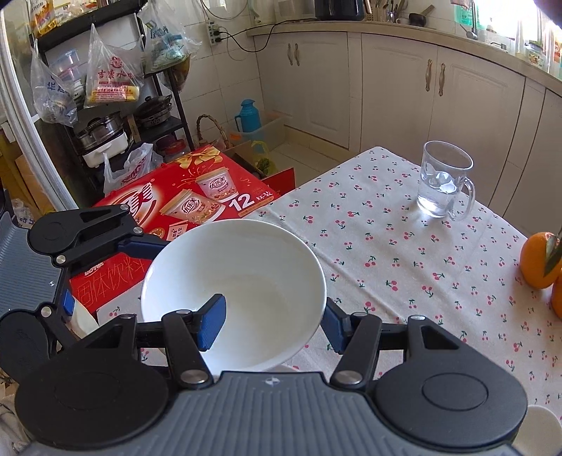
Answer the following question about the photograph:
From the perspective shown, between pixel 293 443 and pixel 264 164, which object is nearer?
pixel 293 443

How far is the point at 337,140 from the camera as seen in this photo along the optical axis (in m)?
1.420

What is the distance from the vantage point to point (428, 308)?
0.254m

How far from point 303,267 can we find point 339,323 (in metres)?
0.052

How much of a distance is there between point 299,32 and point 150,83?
894 mm

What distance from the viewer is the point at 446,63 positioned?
25.72 inches

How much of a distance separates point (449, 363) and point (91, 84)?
1251 mm

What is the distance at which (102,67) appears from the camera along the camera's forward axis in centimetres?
73.2

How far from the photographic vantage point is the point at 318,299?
5.34 inches

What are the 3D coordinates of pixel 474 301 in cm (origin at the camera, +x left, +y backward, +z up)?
(-25.0, -24.6, -7.4)

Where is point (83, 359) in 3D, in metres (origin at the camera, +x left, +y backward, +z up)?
(0.052, -0.052, -0.032)

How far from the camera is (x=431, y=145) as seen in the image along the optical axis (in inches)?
12.57

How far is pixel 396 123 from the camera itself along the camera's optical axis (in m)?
1.033

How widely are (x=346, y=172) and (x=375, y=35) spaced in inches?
35.74

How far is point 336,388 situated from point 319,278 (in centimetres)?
9.2

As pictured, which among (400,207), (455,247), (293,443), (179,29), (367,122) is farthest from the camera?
(367,122)

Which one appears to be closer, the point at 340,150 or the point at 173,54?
the point at 173,54

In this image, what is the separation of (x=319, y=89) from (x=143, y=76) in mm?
931

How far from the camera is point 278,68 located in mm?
1403

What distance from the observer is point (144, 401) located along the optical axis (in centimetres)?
4.3

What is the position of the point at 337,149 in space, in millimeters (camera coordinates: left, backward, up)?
(-383, -1453, 544)

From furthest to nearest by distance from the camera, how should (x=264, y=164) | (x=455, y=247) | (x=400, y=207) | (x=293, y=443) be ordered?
1. (x=264, y=164)
2. (x=400, y=207)
3. (x=455, y=247)
4. (x=293, y=443)

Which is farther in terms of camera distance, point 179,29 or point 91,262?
point 179,29
